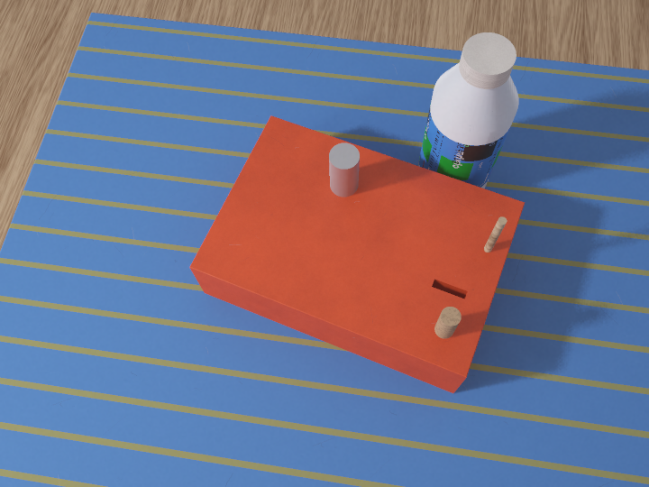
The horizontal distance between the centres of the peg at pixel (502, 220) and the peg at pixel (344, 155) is 10 cm.
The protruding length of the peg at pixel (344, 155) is 4 cm.
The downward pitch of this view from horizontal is 66 degrees.
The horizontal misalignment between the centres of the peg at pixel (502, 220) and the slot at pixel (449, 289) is 4 cm.
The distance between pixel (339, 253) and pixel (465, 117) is 11 cm.
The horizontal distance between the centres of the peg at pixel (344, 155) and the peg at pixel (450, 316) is 12 cm.
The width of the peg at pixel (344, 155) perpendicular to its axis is 2 cm.
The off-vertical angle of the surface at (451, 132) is 0 degrees.
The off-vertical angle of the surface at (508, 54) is 90 degrees.
